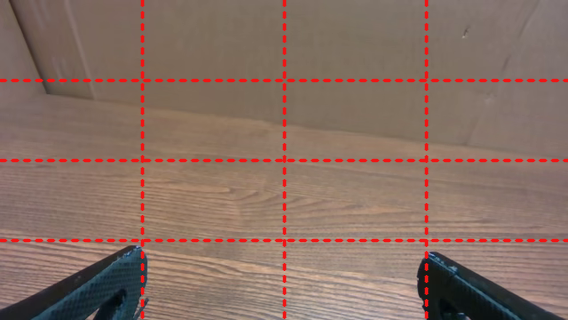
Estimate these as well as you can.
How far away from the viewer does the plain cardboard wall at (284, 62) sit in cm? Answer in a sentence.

The photo places the plain cardboard wall at (284, 62) at a depth of 55 cm.

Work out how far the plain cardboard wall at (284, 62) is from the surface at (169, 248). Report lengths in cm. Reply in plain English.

Straight-line distance, the plain cardboard wall at (284, 62) to the surface at (169, 248): 39 cm.

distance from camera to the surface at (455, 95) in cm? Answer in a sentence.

The surface at (455, 95) is at a depth of 56 cm.

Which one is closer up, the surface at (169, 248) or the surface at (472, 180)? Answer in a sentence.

In this photo, of the surface at (169, 248) and the surface at (472, 180), the one closer to the camera is the surface at (169, 248).

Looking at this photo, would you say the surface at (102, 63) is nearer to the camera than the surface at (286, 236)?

No.

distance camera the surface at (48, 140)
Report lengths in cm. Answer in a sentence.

By my estimate, the surface at (48, 140) is 45 cm from the camera.

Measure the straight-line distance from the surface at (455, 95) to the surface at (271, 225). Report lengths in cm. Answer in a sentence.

Going straight from the surface at (455, 95) to the surface at (271, 225) covers 46 cm.

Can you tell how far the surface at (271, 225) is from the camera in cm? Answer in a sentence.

The surface at (271, 225) appears at a camera distance of 35 cm.

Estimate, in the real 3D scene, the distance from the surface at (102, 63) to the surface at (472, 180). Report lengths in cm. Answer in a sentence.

The actual distance between the surface at (102, 63) and the surface at (472, 180) is close to 73 cm.

